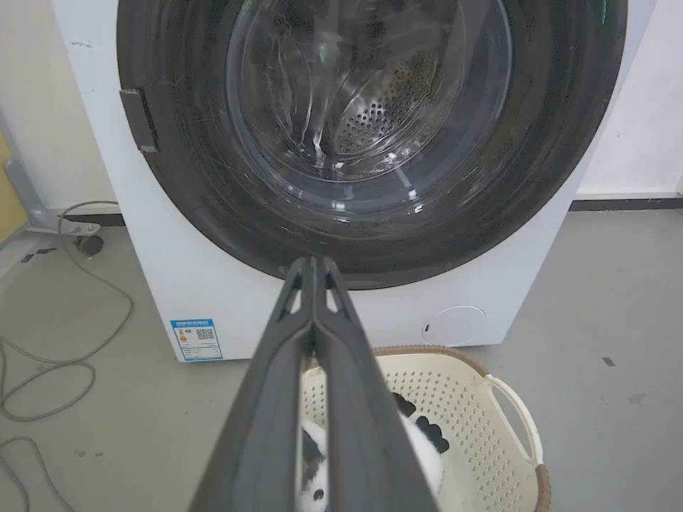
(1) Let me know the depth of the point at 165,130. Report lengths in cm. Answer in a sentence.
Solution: From the look of it, the point at 165,130 is 34.4 cm from the camera.
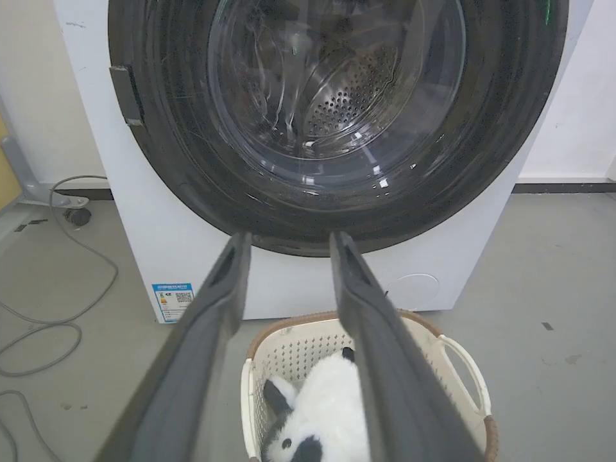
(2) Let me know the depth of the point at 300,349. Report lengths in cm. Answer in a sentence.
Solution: From the look of it, the point at 300,349 is 52.2 cm from the camera.
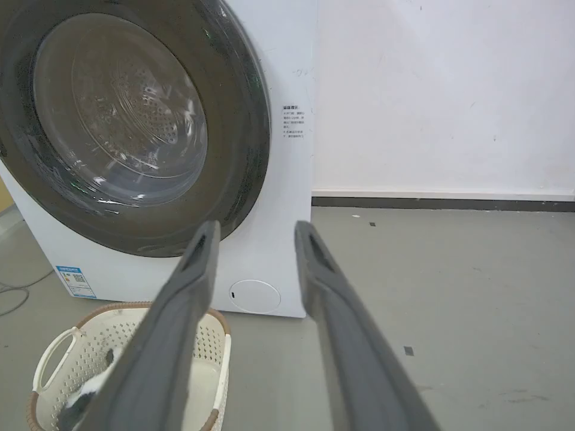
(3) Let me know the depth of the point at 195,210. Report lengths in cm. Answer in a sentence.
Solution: From the look of it, the point at 195,210 is 48.6 cm from the camera.
